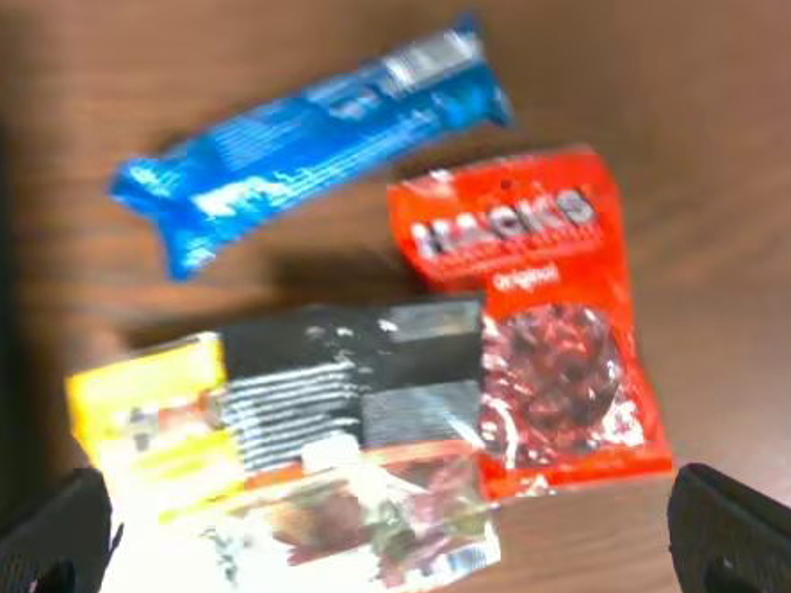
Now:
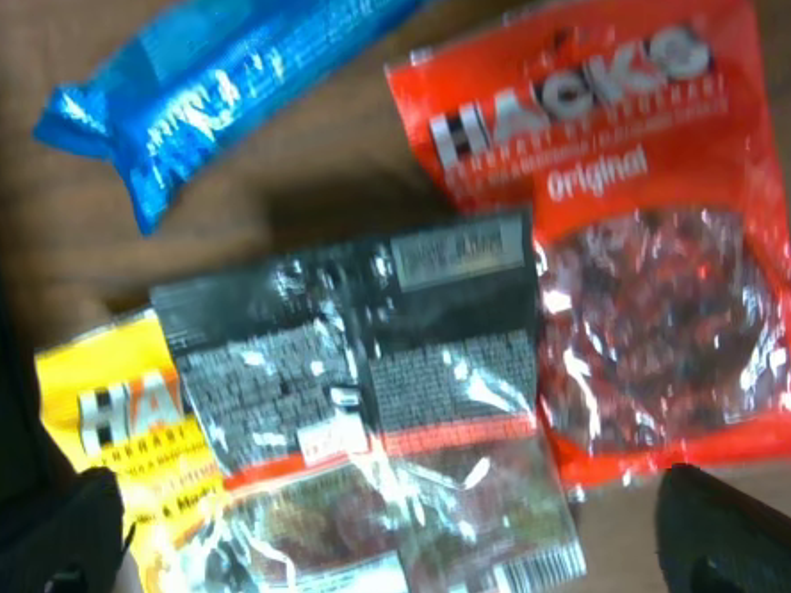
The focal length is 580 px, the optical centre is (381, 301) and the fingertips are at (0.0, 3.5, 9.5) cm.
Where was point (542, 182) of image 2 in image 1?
[490, 278]
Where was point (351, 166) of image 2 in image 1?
[347, 248]
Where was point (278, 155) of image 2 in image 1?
[291, 233]
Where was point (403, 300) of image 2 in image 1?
[396, 351]
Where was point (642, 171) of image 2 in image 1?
[553, 279]
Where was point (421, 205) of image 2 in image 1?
[394, 281]
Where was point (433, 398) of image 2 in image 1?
[408, 424]
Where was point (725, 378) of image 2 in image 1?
[595, 420]
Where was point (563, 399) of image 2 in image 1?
[493, 429]
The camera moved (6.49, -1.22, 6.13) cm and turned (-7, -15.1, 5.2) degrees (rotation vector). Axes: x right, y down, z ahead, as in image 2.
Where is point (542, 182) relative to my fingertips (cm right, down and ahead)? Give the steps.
Same point in image 1: (490, 278)
Lens distortion: small
Without the rotation = (490, 278) rotated by (7, 15.1, -5.2) degrees = (657, 182)
Shift in x = 657 - 542 = 115 px
Pixels from centre = 657 - 381 = 276 px
Depth = (focal length * move right - pixels from centre * move ahead) / shift = (580 * 6.49 - 276 * 6.13) / 115 = (3764.2 - 1691.88) / 115 = 2072.32 / 115 = 18.0 cm
Right of the camera = (x - centre x) * depth / focal length = (542 - 381) * 18.0 / 580 = 5.0 cm
Down from the camera = (y - centre y) * depth / focal length = (182 - 301) * 18.0 / 580 = -3.7 cm
Offset = (right, down, depth) - fingertips = (5.0, -3.7, 18.0) - (0.0, 3.5, 9.5) = (5.0, -7.2, 8.5) cm
Between the fingers? no
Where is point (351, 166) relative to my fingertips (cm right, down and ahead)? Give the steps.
Same point in image 1: (347, 248)
Lens distortion: small
Without the rotation = (347, 248) rotated by (7, 15.1, -5.2) degrees = (494, 170)
Shift in x = 494 - 351 = 143 px
Pixels from centre = 494 - 381 = 113 px
Depth = (focal length * move right - pixels from centre * move ahead) / shift = (580 * 6.49 - 113 * 6.13) / 143 = (3764.2 - 692.69) / 143 = 3071.51 / 143 = 21.5 cm
Right of the camera = (x - centre x) * depth / focal length = (351 - 381) * 21.5 / 580 = -1.1 cm
Down from the camera = (y - centre y) * depth / focal length = (166 - 301) * 21.5 / 580 = -5.0 cm
Offset = (right, down, depth) - fingertips = (-1.1, -5.0, 21.5) - (0.0, 3.5, 9.5) = (-1.1, -8.5, 12.0) cm
Between the fingers? no
